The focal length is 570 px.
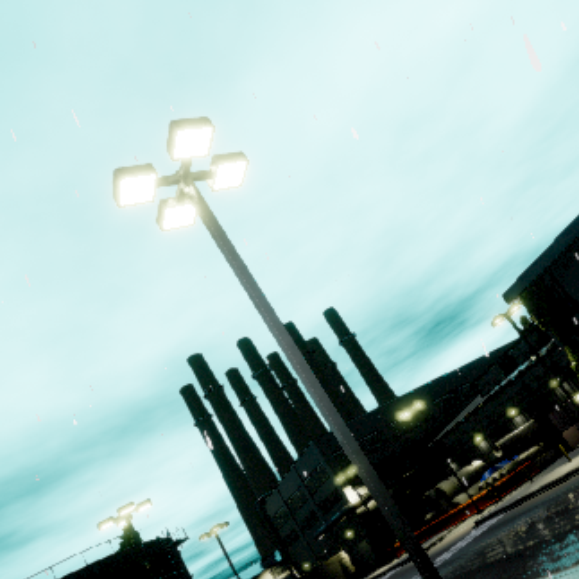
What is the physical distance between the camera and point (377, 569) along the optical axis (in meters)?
58.0

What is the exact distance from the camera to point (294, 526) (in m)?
71.7

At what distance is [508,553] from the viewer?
63.0 ft

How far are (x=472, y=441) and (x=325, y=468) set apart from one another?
1662cm

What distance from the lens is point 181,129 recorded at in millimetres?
9855

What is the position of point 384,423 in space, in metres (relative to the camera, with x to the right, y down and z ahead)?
(11.47, 16.05, 65.19)

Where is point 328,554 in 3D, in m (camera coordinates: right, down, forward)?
(5.08, 32.64, 66.92)

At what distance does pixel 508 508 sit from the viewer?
33.1 metres

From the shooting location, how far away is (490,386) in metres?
54.6

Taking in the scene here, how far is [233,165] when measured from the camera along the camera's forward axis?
440 inches

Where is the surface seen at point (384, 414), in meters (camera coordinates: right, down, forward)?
(11.58, 15.14, 65.91)

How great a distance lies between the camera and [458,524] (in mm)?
44460

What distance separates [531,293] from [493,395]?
66.0 feet

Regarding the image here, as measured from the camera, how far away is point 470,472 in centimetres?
4999
